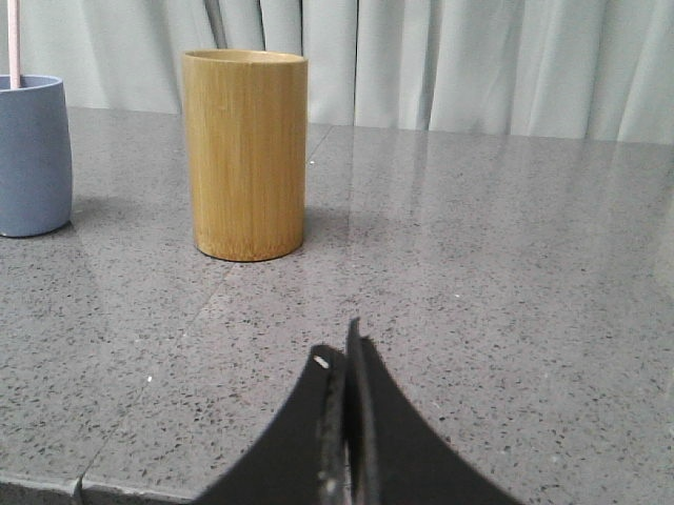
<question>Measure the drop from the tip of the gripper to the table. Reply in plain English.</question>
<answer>The drop is 0.085m.</answer>
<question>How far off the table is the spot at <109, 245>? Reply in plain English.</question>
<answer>Its height is 0.000m.</answer>
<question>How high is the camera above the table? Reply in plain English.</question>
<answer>It's 0.162m up.</answer>
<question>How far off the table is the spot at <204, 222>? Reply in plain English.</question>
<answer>It's 0.025m up.</answer>
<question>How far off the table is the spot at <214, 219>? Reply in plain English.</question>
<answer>Its height is 0.029m.</answer>
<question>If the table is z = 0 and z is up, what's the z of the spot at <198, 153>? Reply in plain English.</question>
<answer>It's 0.072m up.</answer>
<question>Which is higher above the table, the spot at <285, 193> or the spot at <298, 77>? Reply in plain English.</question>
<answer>It's the spot at <298, 77>.</answer>
